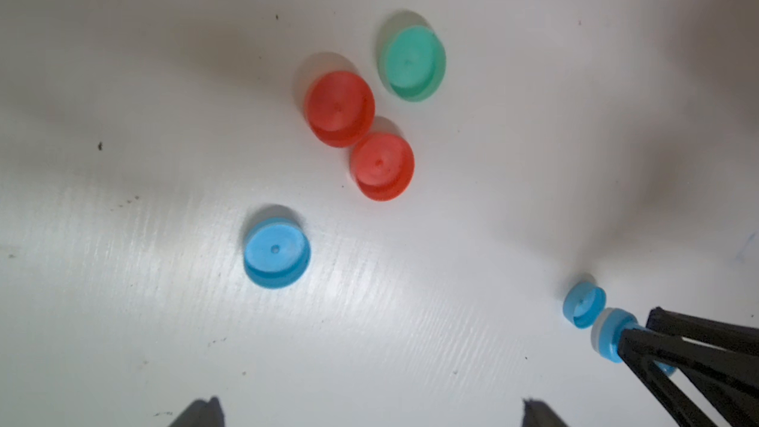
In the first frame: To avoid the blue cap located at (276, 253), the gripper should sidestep right.
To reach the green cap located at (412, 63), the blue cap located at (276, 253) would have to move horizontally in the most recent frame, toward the right.
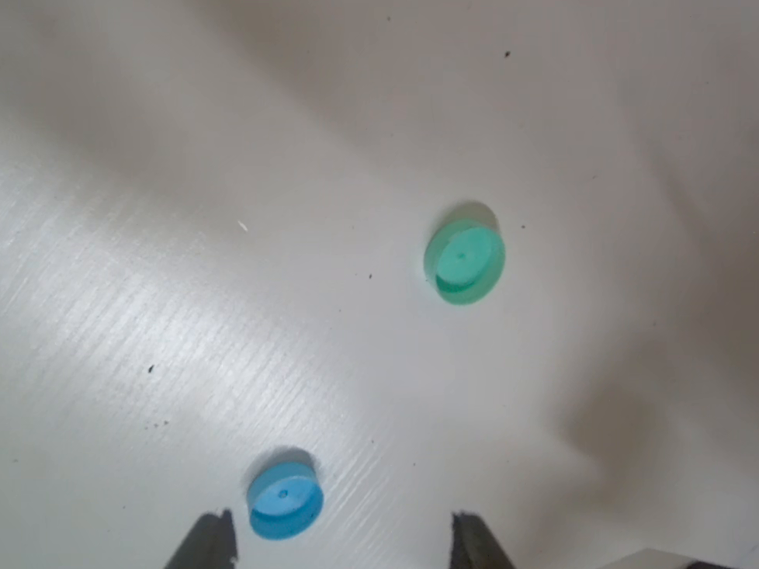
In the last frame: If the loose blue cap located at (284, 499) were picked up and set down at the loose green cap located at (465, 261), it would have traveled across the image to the right.
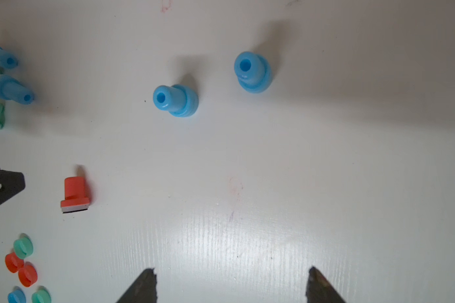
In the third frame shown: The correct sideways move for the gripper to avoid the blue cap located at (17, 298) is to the right.
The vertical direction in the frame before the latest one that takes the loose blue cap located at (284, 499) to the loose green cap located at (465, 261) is up.
